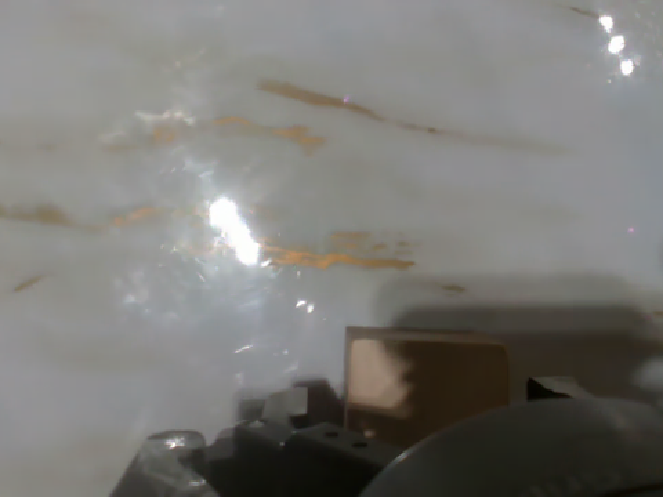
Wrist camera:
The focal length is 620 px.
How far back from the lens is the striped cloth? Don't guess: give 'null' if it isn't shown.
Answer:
null
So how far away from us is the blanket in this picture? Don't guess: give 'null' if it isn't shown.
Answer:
null
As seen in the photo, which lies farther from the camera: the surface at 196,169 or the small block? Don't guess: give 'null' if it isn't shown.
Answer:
the surface at 196,169
